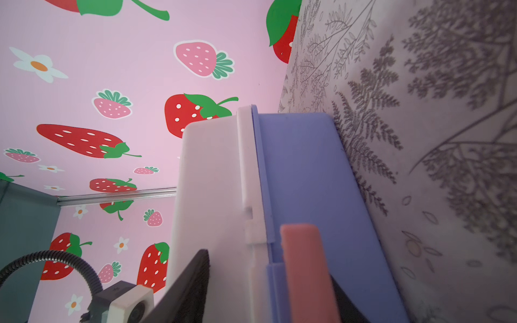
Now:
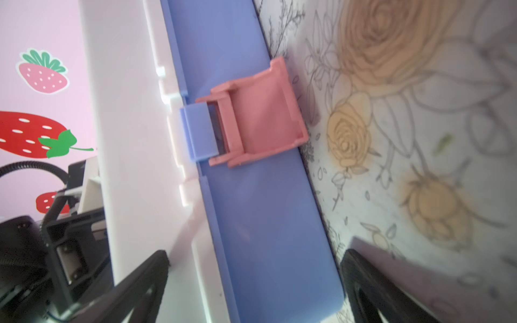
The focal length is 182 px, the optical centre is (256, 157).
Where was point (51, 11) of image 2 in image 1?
[128, 63]
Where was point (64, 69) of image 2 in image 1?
[130, 103]
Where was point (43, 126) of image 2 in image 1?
[105, 139]
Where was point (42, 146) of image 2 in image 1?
[102, 151]
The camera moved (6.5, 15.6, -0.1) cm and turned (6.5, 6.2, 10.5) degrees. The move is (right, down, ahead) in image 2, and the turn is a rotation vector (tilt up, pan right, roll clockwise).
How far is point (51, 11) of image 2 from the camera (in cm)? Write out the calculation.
Match in image 1: (128, 63)
Lens distortion: small, but non-square pixels can throw off triangulation
Depth by eye ≈ 30.2 cm
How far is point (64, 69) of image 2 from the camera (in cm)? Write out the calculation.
Match in image 1: (130, 103)
Lens distortion: small, but non-square pixels can throw off triangulation
Depth by eye ≈ 36.8 cm
